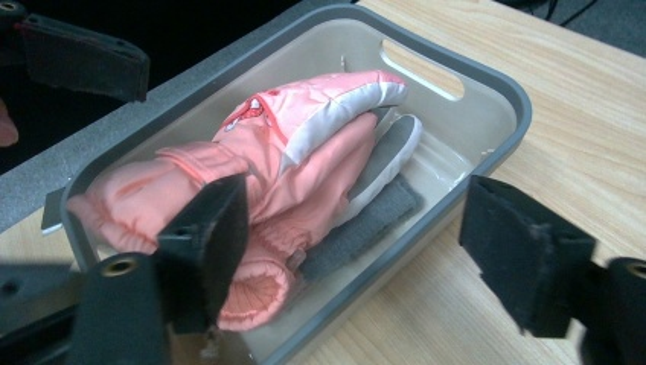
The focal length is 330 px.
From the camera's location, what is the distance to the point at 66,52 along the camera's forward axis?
128 millimetres

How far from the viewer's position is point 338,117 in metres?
0.187

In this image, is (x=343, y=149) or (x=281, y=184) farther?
(x=343, y=149)

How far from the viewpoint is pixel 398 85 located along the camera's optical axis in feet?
0.702

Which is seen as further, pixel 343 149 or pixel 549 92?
pixel 549 92

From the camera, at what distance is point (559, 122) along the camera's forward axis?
28.2cm

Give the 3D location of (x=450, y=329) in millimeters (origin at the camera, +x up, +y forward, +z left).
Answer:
(-97, 217, -84)

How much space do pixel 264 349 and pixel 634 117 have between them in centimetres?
34.5

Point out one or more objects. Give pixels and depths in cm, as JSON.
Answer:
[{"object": "gloves", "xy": [305, 137], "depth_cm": 17.8}, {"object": "tub", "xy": [503, 84], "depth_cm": 20.3}]

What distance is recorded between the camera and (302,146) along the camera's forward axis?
0.177m

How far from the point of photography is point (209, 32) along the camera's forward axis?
3.804 feet

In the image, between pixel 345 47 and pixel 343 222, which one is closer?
pixel 343 222

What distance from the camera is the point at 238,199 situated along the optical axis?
9.0cm

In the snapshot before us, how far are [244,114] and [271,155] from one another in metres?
0.037

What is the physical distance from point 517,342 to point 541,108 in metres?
0.201

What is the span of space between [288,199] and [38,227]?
308mm

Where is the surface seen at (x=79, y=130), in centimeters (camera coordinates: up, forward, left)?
(18.4, 116.0, 85.6)

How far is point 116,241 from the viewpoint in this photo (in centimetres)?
10.5
